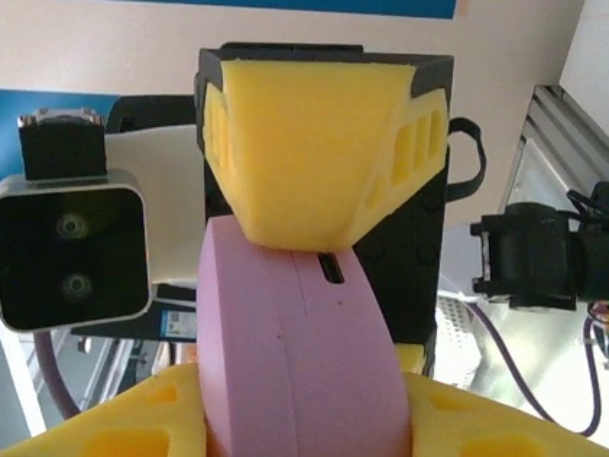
distance from point column 240, row 370 to the case near column 295, row 356 is roughly 0.7 centimeters
The picture puts the case near column 295, row 356 at a depth of 7.4 centimeters.
For point column 240, row 370 versus point column 165, row 180, closer to the camera is point column 240, row 370.
